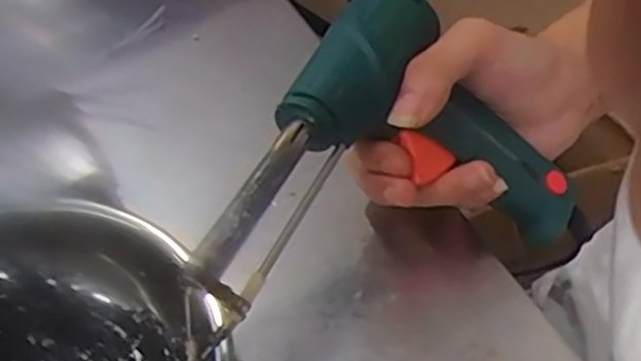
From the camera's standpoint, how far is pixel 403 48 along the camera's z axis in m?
0.33

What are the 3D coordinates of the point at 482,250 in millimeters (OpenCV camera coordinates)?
(84, 36, 389)

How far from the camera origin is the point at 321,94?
30.8 cm

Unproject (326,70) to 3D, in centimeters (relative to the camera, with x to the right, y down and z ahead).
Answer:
(0.2, -4.6, 31.5)

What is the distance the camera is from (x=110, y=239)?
37.2 cm

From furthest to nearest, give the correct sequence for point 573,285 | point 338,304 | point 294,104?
point 573,285, point 338,304, point 294,104

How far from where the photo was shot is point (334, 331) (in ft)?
1.09

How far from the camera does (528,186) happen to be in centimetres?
35.8

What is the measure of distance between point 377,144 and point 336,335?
8.6 cm

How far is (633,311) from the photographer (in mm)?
361

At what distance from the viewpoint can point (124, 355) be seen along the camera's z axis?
1.048 ft

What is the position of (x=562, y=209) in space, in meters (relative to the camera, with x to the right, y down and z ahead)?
(0.117, 0.014, 0.361)

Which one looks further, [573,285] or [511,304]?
[573,285]

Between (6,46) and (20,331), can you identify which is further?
(6,46)

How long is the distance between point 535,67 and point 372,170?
0.09 metres

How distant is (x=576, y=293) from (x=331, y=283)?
0.16m

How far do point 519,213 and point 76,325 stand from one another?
8.31 inches

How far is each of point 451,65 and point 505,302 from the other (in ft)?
0.38

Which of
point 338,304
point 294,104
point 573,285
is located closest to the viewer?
point 294,104

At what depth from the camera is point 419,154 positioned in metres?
0.33

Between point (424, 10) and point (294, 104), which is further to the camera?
point (424, 10)

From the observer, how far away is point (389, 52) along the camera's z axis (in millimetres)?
325

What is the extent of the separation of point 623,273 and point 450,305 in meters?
0.10
